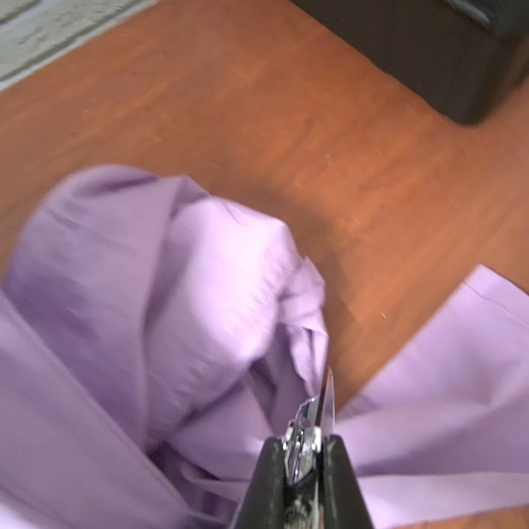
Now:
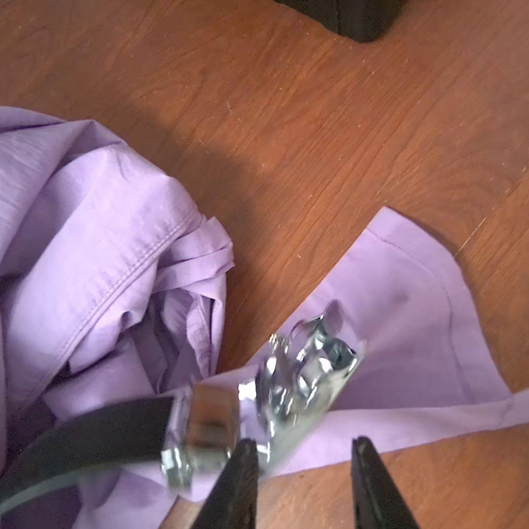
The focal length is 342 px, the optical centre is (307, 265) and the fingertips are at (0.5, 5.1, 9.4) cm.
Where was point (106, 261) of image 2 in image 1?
[237, 299]
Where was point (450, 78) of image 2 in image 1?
out of view
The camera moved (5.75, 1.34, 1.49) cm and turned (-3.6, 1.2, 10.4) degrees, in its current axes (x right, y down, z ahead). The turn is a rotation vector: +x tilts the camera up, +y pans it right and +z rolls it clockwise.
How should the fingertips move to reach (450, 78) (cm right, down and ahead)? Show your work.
In image 1: out of view, so can't triangulate
Estimated depth ≈ 25.2 cm
Right of the camera ≈ 10.6 cm
Down from the camera ≈ -12.9 cm
Offset = (right, down, depth) - fingertips = (10.6, -12.9, 25.2) - (0.5, 5.1, 9.4) = (10.1, -18.0, 15.8) cm
Would the fingertips close on that exact spot? no
